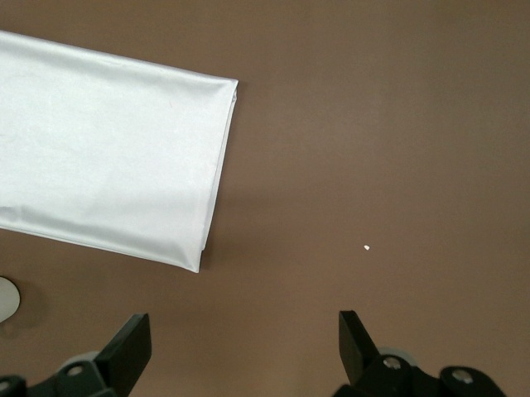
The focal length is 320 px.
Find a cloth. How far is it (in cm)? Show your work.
Location: (113, 141)
Endpoints: (81, 244), (120, 56)
Span in the image = sqrt((120 - 81)^2 + (244 - 56)^2) = 192 px
Actual span ≈ 34.9 cm
Depth = focal length * actual span / span in the image = 320 * 34.9 / 192 = 58.2 cm
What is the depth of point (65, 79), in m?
0.564
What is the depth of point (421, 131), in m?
0.571
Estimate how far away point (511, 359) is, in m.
0.619
